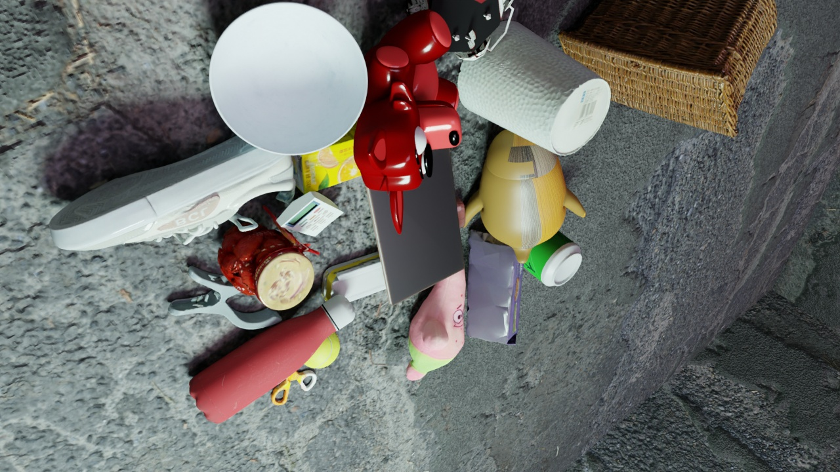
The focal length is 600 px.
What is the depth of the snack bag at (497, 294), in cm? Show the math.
Edges: (487, 234), (483, 340)
Actual span across the line of sight ≈ 18.3 cm
Apparent span = √((487 − 483)² + (340 − 234)²) = 106 px
Depth = focal length × actual span / apparent span = 600 × 18.3 / 106 = 103.6 cm
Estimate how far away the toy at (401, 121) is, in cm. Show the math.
Edges: (402, 19), (401, 233)
Actual span across the line of sight ≈ 23.1 cm
Apparent span = √((402 − 401)² + (233 − 19)²) = 214 px
Depth = focal length × actual span / apparent span = 600 × 23.1 / 214 = 64.8 cm
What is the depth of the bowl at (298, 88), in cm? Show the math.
Edges: (209, 78), (367, 78)
Actual span across the line of sight ≈ 15.4 cm
Apparent span = 367 − 209 = 158 px
Depth = focal length × actual span / apparent span = 600 × 15.4 / 158 = 58.5 cm
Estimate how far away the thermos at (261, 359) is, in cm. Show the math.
Edges: (197, 408), (352, 304)
Actual span across the line of sight ≈ 25.7 cm
Apparent span = √((352 − 197)² + (408 − 304)²) = 187 px
Depth = focal length × actual span / apparent span = 600 × 25.7 / 187 = 82.5 cm
